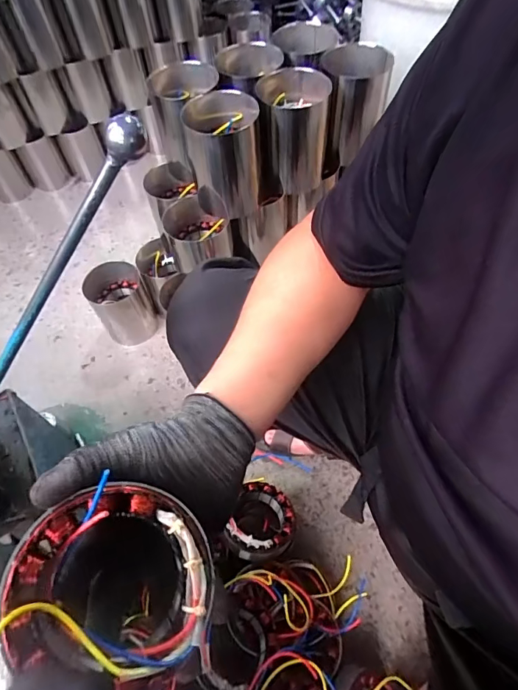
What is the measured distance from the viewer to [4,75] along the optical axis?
3.399 ft

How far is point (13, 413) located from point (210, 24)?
1.102 metres

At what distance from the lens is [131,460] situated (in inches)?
11.16

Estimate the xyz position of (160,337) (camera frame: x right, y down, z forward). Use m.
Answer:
(-0.233, -0.018, 1.012)

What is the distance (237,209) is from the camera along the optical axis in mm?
808

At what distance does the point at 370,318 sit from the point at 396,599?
20.27 inches

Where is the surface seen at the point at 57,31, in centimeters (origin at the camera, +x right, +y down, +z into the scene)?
(-50.0, -77.4, 106.6)

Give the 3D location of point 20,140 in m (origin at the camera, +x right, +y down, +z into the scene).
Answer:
(-0.660, -0.564, 1.190)

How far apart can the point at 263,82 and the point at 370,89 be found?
183mm

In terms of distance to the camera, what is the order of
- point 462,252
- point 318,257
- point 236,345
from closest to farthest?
point 462,252 → point 236,345 → point 318,257

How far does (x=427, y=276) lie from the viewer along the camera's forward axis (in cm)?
29.8

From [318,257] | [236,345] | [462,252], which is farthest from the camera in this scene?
[318,257]

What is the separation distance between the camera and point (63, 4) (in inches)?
40.55

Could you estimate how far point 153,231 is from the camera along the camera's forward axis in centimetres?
121.6

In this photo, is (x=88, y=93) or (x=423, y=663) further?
(x=88, y=93)

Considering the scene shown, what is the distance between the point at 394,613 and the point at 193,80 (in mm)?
965

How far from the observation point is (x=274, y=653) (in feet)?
1.786

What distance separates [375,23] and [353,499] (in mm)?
973

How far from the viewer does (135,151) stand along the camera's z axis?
30.1cm

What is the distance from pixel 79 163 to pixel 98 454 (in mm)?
1270

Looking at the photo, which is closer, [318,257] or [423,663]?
[318,257]

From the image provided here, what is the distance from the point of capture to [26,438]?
62.6cm

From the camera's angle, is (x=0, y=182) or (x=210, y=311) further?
(x=0, y=182)
